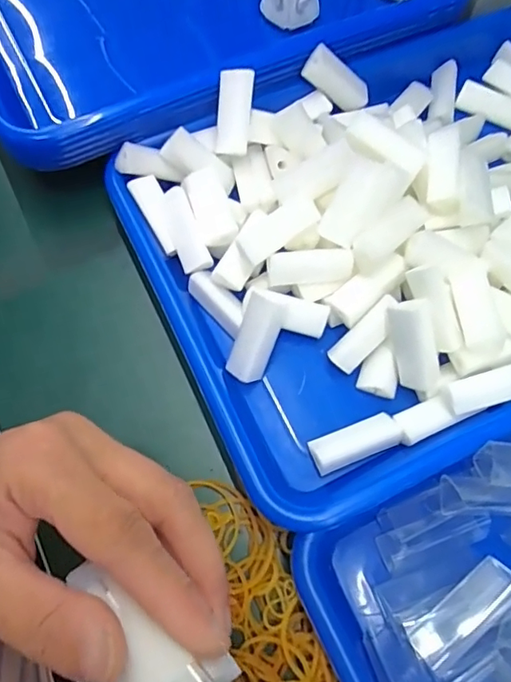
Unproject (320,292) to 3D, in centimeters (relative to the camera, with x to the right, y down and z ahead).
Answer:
(3.7, -2.7, 29.8)

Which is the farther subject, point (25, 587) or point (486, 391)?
point (486, 391)

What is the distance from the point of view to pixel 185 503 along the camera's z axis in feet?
0.601

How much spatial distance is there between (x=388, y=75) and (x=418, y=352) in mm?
206

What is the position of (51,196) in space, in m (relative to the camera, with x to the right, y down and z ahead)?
(-0.128, -0.090, 0.333)

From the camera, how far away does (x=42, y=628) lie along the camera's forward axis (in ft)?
0.494

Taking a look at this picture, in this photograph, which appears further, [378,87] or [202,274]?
[378,87]

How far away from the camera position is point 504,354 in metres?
0.268

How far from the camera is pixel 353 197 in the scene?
0.934ft

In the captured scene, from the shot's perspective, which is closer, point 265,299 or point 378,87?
point 265,299

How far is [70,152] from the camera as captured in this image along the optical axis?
30.6cm

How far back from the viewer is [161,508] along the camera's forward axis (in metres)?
0.182

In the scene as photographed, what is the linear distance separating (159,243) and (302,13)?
192 mm

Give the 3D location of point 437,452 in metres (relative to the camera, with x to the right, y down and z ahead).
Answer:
(0.088, 0.054, 0.257)

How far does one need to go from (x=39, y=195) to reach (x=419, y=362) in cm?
24.9

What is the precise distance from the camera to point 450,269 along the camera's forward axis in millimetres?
282

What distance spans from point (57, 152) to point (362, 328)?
0.198 m

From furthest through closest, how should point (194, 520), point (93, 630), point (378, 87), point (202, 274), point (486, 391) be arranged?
point (378, 87)
point (202, 274)
point (486, 391)
point (194, 520)
point (93, 630)

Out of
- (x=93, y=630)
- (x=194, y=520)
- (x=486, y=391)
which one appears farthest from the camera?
(x=486, y=391)

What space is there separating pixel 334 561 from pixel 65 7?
490mm

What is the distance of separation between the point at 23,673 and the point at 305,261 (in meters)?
0.319

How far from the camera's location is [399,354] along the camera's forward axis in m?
0.284

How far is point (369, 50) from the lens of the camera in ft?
1.139
